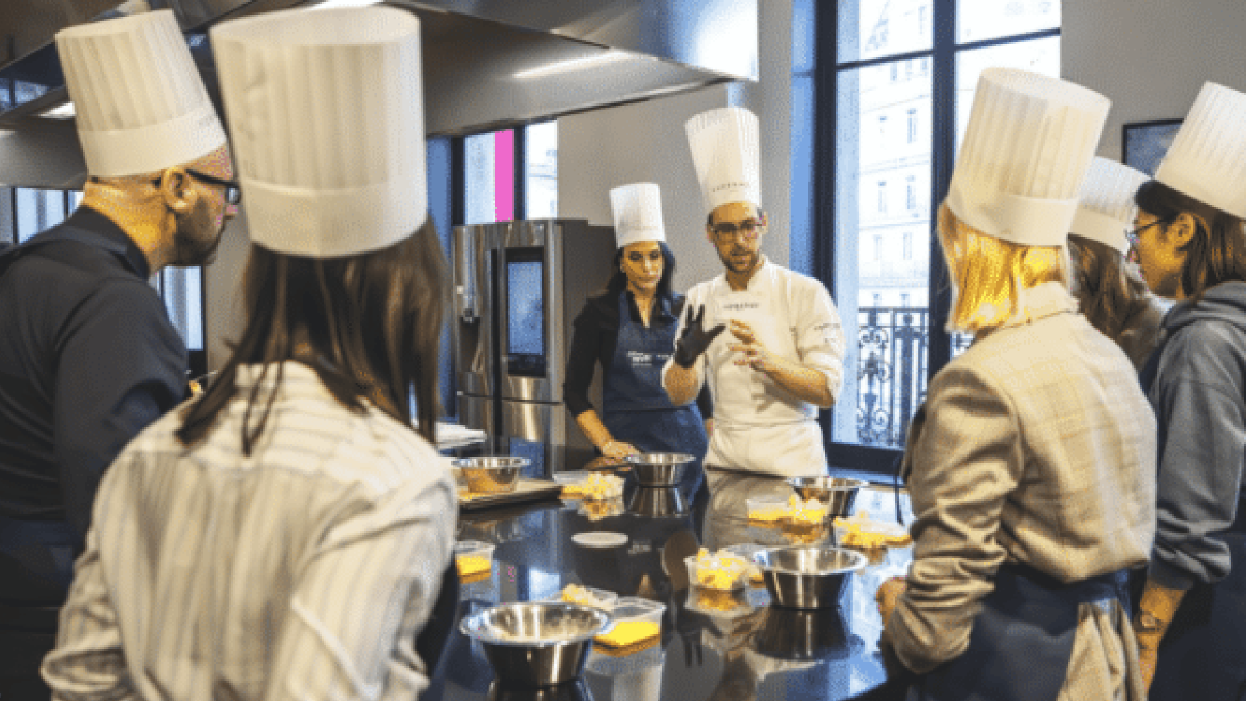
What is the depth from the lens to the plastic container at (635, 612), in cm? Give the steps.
Edges: (612, 609), (664, 612)
True size across the view ≈ 7.2 cm
Size in the image = √((664 - 612)² + (612 - 609)²) = 52 px
Focal length ≈ 950 px
Distance from the camera = focal length × true size / size in the image = 950 × 7.2 / 52 = 131.5 cm
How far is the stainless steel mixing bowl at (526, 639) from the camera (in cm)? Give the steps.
Edges: (461, 624), (609, 624)
True size across the view ≈ 17.2 cm
Size in the image = 609 - 461 = 148 px
Distance from the camera = focal length × true size / size in the image = 950 × 17.2 / 148 = 110.4 cm
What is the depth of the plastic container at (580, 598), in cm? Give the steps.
Edges: (555, 592), (617, 605)
True size across the view ≈ 8.9 cm
Size in the image = √((617 - 555)² + (605 - 592)²) = 63 px
Distance from the camera = focal length × true size / size in the image = 950 × 8.9 / 63 = 134.2 cm
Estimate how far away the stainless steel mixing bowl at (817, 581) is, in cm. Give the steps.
Edges: (755, 561), (865, 561)
True size across the view ≈ 16.0 cm
Size in the image = 865 - 755 = 110 px
Distance from the camera = focal length × true size / size in the image = 950 × 16.0 / 110 = 138.2 cm
